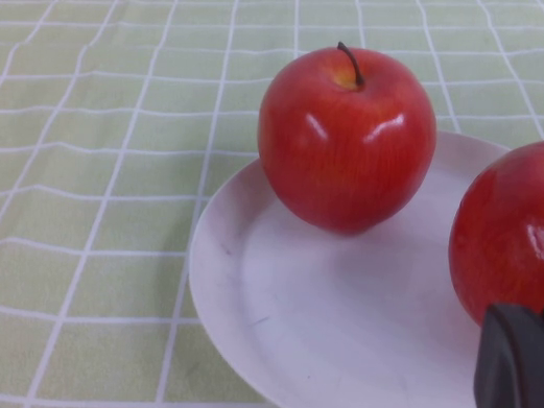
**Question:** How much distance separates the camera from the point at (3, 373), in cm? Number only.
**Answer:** 25.2

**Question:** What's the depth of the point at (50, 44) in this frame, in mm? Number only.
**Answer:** 466

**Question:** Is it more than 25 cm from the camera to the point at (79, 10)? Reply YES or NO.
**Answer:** YES

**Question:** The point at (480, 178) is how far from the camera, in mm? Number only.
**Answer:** 237

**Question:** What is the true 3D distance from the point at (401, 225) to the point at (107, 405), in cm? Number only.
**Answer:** 15.7

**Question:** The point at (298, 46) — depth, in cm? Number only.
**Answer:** 45.8

